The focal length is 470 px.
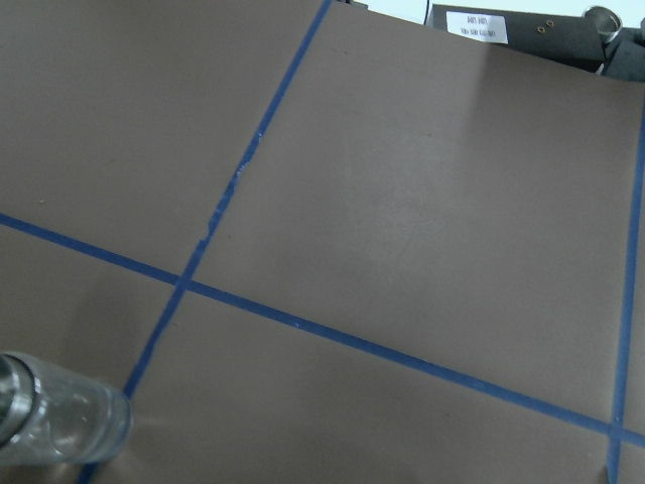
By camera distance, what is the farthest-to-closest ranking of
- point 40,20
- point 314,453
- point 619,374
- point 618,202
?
1. point 40,20
2. point 618,202
3. point 619,374
4. point 314,453

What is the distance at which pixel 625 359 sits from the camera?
0.403 meters

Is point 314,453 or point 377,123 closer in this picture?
point 314,453

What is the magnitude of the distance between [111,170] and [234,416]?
25.2cm

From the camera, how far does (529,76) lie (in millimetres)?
490

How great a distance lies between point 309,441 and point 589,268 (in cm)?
29.3

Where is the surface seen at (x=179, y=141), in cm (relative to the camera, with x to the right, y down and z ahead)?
(-13.9, -9.6, 45.1)

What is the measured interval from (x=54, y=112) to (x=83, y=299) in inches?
7.62

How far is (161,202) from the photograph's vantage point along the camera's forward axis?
0.431m

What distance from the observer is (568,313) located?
414 millimetres

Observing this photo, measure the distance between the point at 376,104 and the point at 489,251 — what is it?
0.601 ft

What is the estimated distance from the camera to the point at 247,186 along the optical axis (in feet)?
1.442

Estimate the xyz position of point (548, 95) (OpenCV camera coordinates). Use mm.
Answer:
(234, -151, 484)

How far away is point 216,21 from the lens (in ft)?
1.630

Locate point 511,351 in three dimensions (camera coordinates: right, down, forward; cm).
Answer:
(16.2, 9.6, 40.1)

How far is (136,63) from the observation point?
1.566ft

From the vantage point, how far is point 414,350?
15.68 inches

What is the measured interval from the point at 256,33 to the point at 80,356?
35.8 centimetres

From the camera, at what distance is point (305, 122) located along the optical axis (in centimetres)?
46.3

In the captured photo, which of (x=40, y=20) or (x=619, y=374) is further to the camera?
(x=40, y=20)

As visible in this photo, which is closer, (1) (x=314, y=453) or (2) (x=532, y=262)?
(1) (x=314, y=453)

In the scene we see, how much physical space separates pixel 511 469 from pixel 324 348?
177 millimetres

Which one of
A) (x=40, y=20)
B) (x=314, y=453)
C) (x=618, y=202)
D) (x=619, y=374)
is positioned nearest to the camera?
(x=314, y=453)
